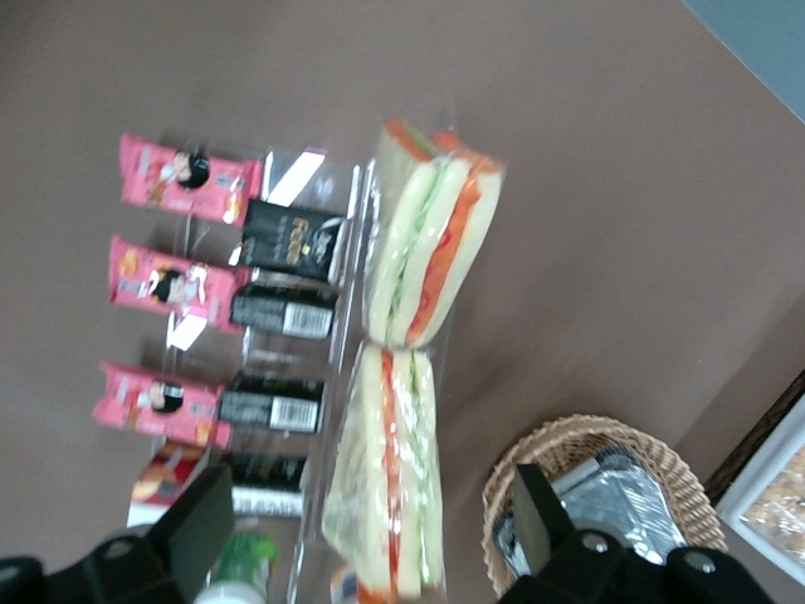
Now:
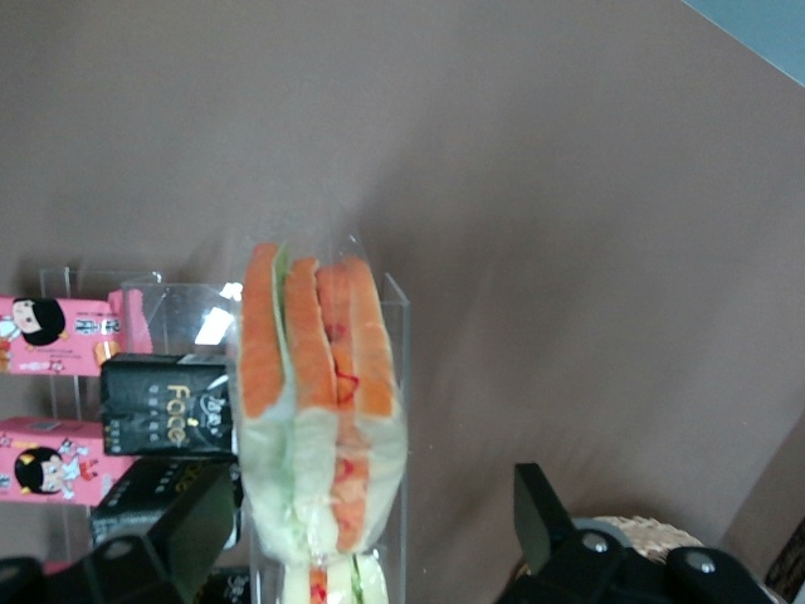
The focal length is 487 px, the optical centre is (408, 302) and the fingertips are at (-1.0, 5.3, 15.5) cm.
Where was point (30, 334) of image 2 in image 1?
[183, 180]
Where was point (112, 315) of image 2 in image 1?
[244, 175]
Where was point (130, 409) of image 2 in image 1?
[264, 231]
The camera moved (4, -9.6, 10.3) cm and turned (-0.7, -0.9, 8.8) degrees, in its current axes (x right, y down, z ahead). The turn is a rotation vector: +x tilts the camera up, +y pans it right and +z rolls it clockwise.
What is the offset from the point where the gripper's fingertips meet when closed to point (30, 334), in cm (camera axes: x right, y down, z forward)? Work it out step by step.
In image 1: (183, 180)
Lens distortion: small
Without the rotation = (183, 180) rotated by (0.7, 0.9, -8.8) degrees = (175, 210)
Disparity in x = 175 - 30 = 145 px
Pixels from centre = 175 - 408 = -233 px
Depth = (focal length * move right - pixels from centre * move ahead) / disparity = (487 * 4 - (-233) * 10.3) / 145 = (1948 - (-2399.9)) / 145 = 4347.9 / 145 = 30.0 cm
Right of the camera ~ -23.6 cm
Down from the camera ~ 2.0 cm
Offset = (right, down, depth) - fingertips = (-23.6, 2.0, 30.0) - (-1.0, 5.3, 15.5) = (-22.6, -3.3, 14.5) cm
Between the fingers? no
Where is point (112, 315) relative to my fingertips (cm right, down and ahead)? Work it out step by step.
In image 1: (244, 175)
Lens distortion: small
Without the rotation = (244, 175) rotated by (0.7, 0.9, -8.8) degrees = (234, 195)
Disparity in x = 234 - 112 = 122 px
Pixels from centre = 234 - 408 = -174 px
Depth = (focal length * move right - pixels from centre * move ahead) / disparity = (487 * 4 - (-174) * 10.3) / 122 = (1948 - (-1792.2)) / 122 = 3740.2 / 122 = 30.7 cm
Right of the camera ~ -18.9 cm
Down from the camera ~ 0.8 cm
Offset = (right, down, depth) - fingertips = (-18.9, 0.8, 30.7) - (-1.0, 5.3, 15.5) = (-17.9, -4.5, 15.2) cm
Between the fingers? no
